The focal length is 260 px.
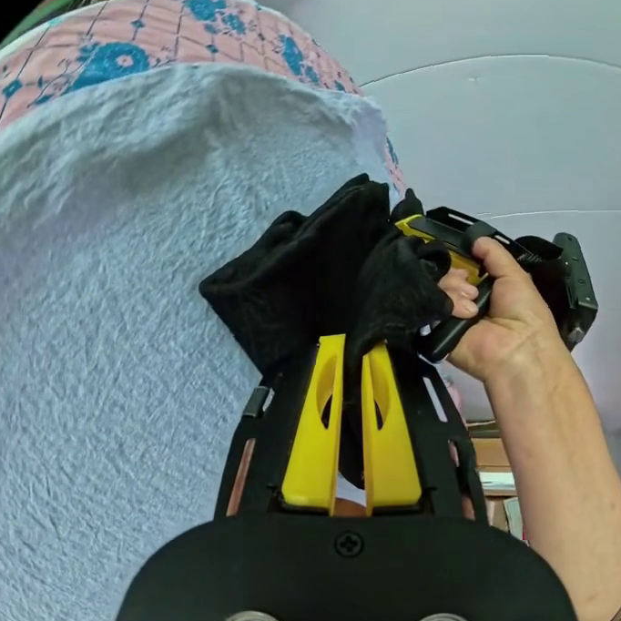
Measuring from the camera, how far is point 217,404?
16.4 centimetres

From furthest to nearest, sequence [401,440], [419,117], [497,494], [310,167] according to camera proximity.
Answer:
[497,494], [419,117], [310,167], [401,440]

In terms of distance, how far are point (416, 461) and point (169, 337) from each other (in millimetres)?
146

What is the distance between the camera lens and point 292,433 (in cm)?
7.3

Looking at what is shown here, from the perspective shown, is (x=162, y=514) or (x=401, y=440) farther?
(x=162, y=514)

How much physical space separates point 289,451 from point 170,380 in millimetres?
107

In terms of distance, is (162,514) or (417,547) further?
(162,514)

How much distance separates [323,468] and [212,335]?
0.435 ft

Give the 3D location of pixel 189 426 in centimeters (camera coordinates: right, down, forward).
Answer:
(-7.9, 7.0, 14.4)

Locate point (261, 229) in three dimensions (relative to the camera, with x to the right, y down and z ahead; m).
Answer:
(-0.043, -0.070, 0.220)

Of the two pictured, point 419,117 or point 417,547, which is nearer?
point 417,547

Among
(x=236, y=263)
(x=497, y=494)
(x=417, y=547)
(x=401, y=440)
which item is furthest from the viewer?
(x=497, y=494)

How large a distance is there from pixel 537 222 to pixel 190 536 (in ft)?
4.11

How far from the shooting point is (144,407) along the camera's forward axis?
4.87 inches

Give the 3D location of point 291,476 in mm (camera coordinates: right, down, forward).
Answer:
(-6, 45, 61)

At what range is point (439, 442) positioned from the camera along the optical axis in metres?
0.06

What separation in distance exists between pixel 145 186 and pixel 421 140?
934mm

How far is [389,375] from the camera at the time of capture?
3.59 inches

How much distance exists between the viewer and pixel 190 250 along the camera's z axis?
0.535 ft

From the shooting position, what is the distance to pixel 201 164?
0.547 ft

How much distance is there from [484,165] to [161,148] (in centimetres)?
100.3

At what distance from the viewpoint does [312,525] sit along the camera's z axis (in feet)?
0.14

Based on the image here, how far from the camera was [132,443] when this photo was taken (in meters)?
0.11
